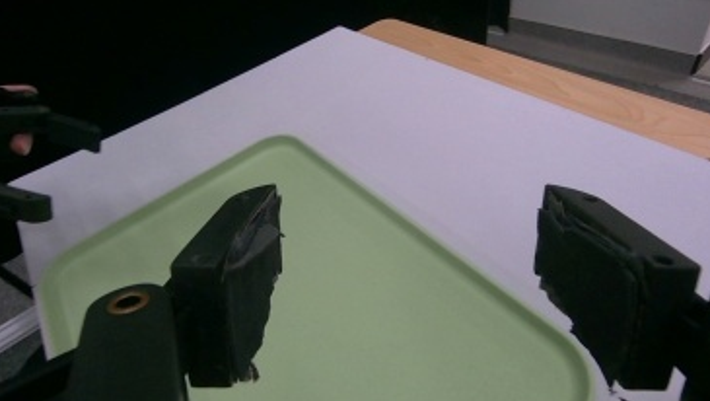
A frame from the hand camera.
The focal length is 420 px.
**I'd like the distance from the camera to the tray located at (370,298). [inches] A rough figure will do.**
It's roughly 12 in from the lens.

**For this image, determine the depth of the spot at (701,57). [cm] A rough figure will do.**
That's 140 cm.

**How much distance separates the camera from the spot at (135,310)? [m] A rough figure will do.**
The camera is 0.07 m from the spot at (135,310).

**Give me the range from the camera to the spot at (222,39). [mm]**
Around 989 mm.

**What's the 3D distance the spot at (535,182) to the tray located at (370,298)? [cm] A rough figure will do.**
approx 18 cm

